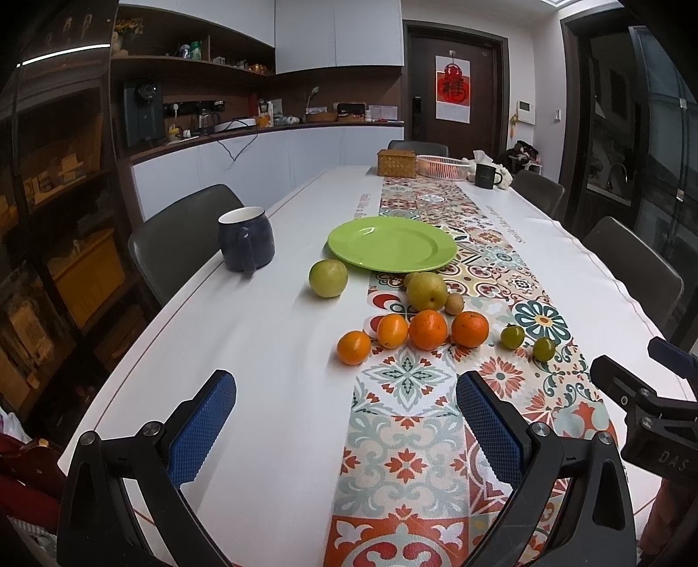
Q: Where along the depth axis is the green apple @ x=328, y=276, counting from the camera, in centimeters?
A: It's roughly 32.0 cm from the lens.
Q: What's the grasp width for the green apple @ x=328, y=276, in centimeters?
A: That'd be about 4.8 cm.
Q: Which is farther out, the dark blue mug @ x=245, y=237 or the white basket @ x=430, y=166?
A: I think the white basket.
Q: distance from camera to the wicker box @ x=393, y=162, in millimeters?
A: Roughly 961 mm from the viewpoint.
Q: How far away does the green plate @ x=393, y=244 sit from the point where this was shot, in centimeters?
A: Somewhere near 46.0 cm.
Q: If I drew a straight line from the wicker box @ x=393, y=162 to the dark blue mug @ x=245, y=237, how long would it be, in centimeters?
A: roughly 82.4 cm
